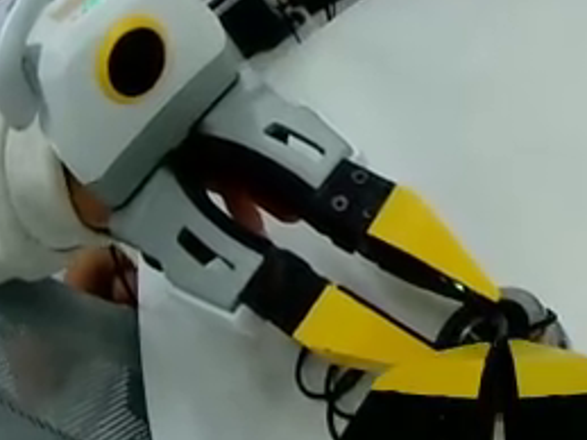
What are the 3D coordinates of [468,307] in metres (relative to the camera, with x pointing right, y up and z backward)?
(0.053, -0.029, -0.143)

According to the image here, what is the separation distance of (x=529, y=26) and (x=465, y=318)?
0.732ft

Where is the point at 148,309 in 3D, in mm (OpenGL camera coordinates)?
(-110, -67, -339)

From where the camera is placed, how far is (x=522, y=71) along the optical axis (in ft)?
0.778

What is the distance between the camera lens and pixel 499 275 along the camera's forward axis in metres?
0.167

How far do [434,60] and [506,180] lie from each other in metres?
0.152

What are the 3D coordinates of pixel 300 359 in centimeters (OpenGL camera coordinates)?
(-0.1, -6.1, -20.9)

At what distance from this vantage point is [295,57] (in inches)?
19.91

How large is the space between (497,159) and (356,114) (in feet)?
0.450

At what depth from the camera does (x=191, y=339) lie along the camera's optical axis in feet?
0.911

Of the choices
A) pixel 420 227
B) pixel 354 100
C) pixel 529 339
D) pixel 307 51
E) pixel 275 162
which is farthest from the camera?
pixel 307 51

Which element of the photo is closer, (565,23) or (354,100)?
(565,23)

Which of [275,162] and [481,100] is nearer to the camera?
[275,162]

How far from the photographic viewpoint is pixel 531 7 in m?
0.278

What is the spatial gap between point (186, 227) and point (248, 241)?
22 millimetres

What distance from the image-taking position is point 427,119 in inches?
10.52

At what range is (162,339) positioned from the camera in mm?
300

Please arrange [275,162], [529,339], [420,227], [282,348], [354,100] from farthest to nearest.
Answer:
[354,100], [282,348], [275,162], [420,227], [529,339]

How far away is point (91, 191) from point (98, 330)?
211mm

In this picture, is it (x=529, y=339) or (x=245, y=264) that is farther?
(x=245, y=264)

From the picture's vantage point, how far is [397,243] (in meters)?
0.148

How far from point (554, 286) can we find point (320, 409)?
103mm

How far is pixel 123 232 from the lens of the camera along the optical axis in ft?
0.551
